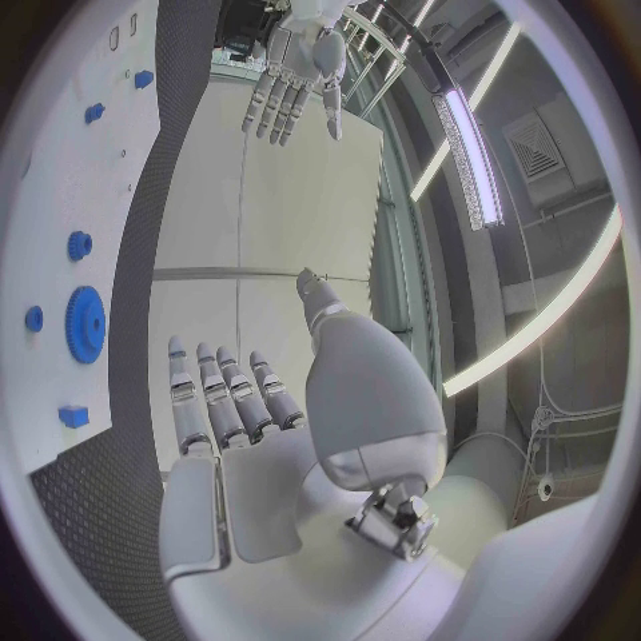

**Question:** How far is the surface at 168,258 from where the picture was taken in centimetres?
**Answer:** 72.3 cm

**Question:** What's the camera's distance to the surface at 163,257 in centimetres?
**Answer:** 70.9 cm

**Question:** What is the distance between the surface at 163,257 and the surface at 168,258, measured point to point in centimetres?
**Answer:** 3.2 cm

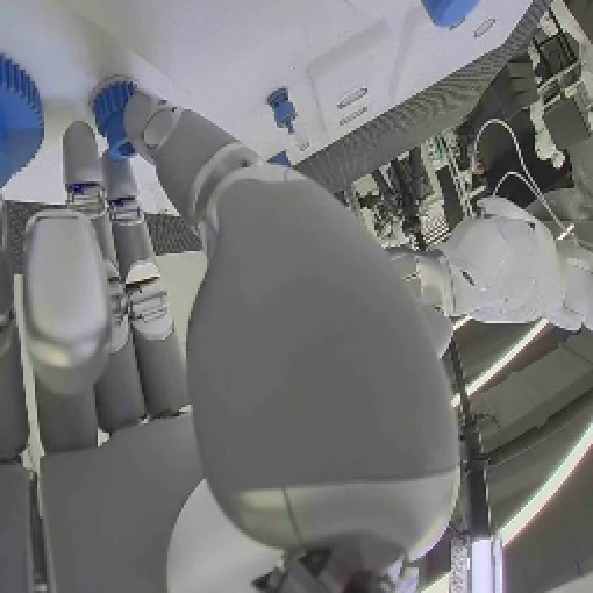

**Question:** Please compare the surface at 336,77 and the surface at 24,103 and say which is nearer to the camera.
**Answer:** the surface at 24,103

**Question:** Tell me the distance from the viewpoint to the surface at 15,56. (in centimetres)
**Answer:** 5.6 cm

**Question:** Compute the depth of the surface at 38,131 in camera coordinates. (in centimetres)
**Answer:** 7.7 cm

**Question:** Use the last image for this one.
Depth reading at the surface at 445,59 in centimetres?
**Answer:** 23.9 cm

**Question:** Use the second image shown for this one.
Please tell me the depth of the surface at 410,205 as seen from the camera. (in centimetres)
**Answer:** 84.7 cm

